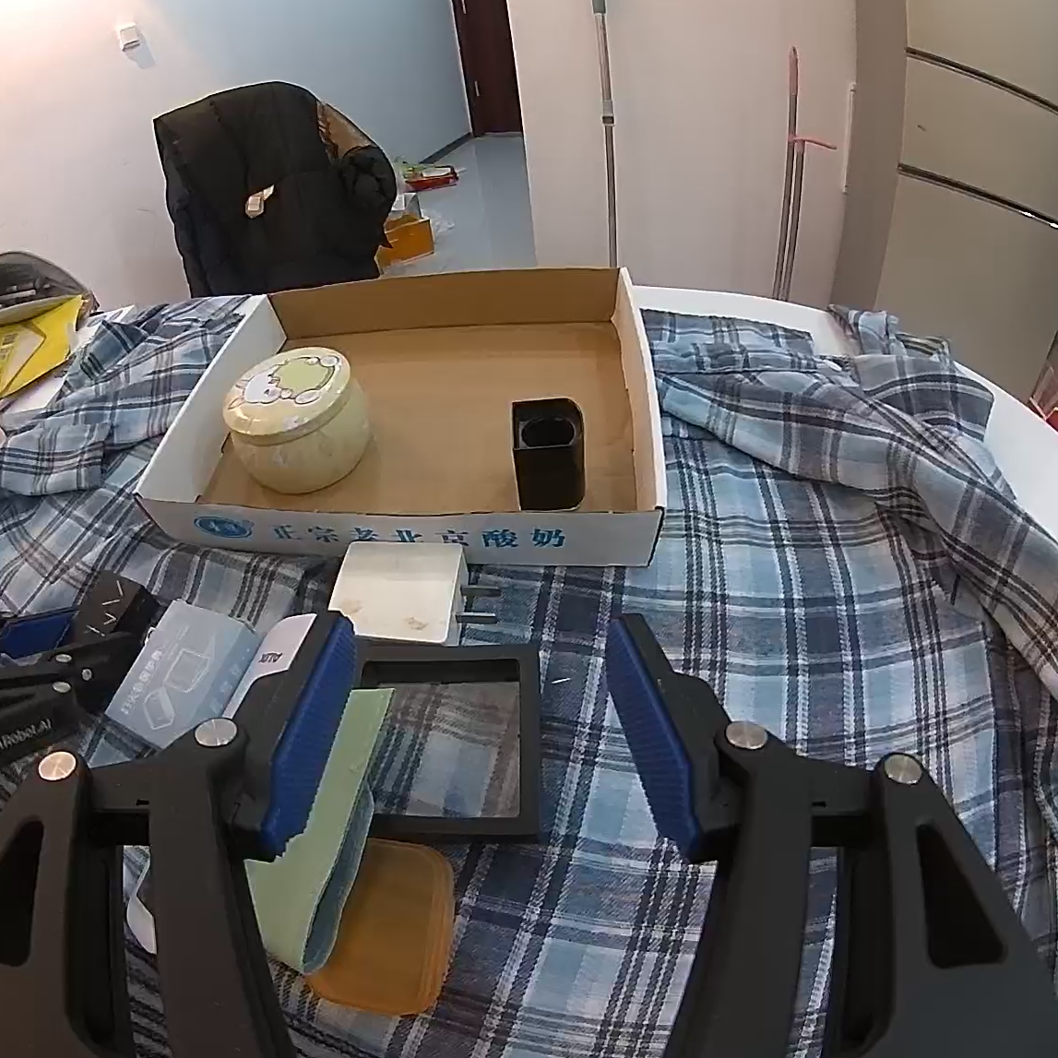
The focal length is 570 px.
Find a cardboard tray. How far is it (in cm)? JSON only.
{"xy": [404, 531], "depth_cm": 22.1}
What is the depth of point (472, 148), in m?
3.580
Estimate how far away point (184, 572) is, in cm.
25.0
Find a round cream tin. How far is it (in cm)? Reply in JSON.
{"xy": [298, 421], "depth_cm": 24.8}
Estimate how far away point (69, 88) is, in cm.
112.0
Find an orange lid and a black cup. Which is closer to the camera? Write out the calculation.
Orange lid: at (386, 933), depth ≈ 13.6 cm
Black cup: at (549, 453), depth ≈ 22.6 cm
Depths: 13.6 < 22.6
Answer: orange lid
